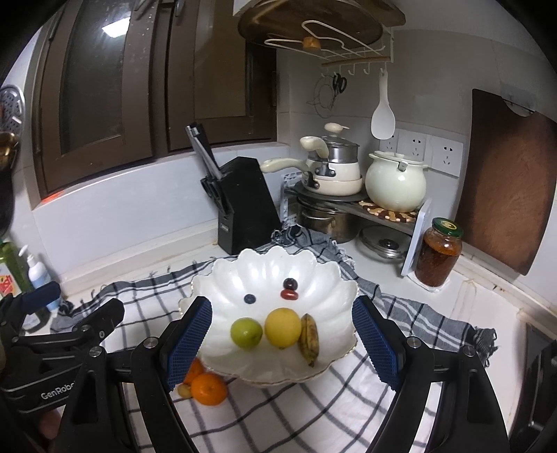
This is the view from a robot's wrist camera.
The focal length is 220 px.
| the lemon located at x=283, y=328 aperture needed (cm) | 5.5 |
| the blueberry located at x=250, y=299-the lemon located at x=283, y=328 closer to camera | lemon |
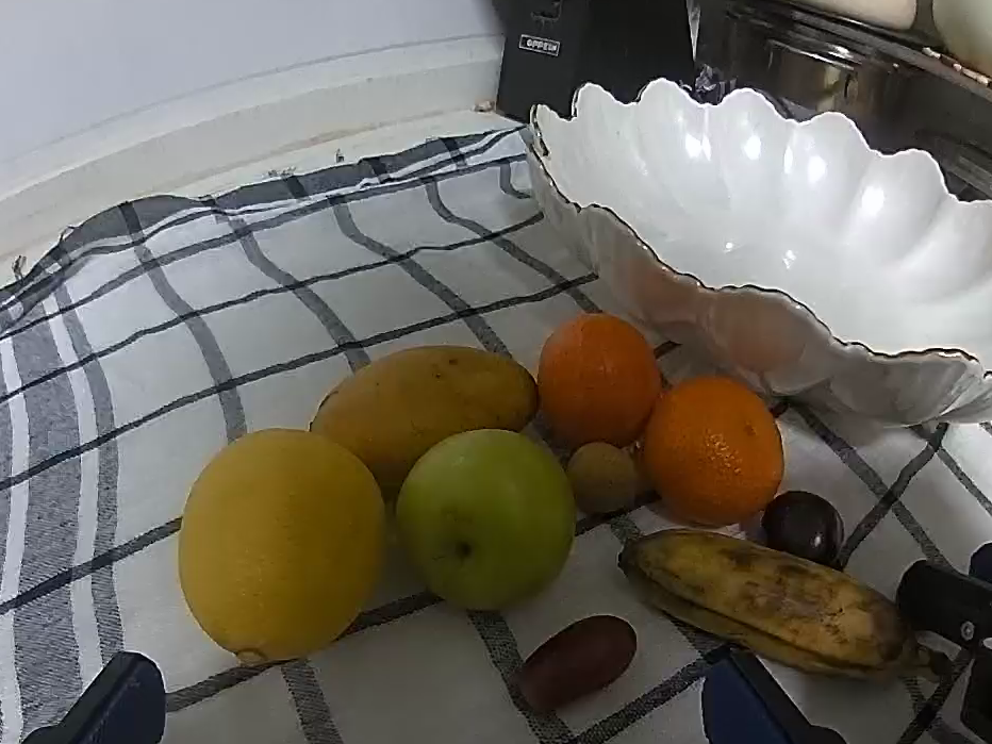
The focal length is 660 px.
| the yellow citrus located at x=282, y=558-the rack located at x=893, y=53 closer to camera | yellow citrus |
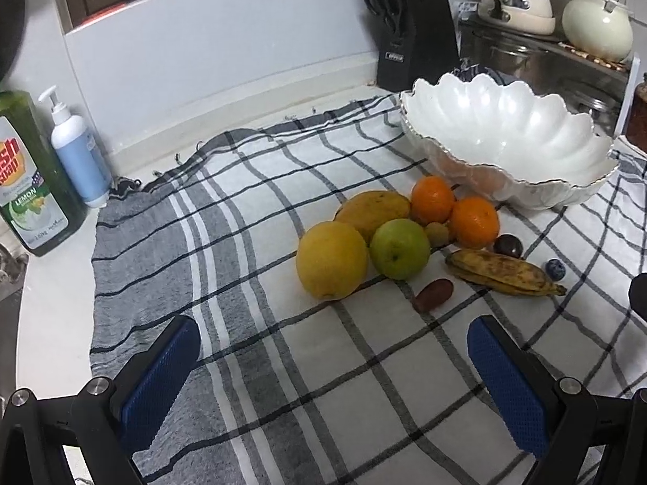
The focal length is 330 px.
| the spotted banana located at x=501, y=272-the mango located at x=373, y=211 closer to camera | spotted banana |
